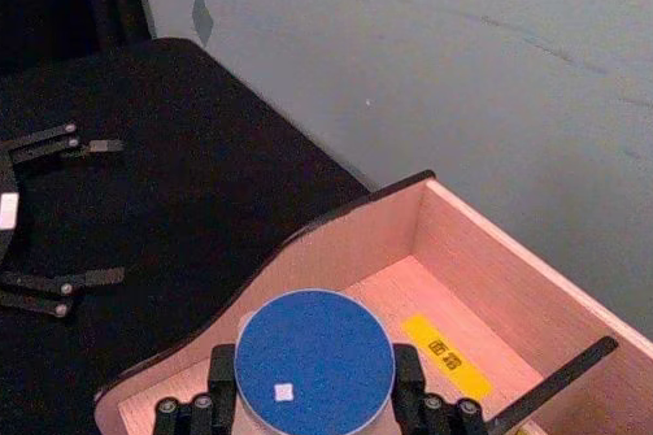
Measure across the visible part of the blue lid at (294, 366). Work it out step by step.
True size: about 4.6 cm
Edge pixels: (234, 366), (395, 366)
Apparent size = 395 - 234 = 161 px
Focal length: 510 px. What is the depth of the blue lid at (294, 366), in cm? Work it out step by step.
Distance from the camera = focal length * true size / apparent size = 510 * 4.6 / 161 = 14.6 cm
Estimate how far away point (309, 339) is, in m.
0.150
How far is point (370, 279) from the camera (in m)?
0.279
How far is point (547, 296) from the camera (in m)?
0.213
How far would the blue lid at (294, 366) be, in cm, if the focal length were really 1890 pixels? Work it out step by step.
Distance from the camera = focal length * true size / apparent size = 1890 * 4.6 / 161 = 54.0 cm
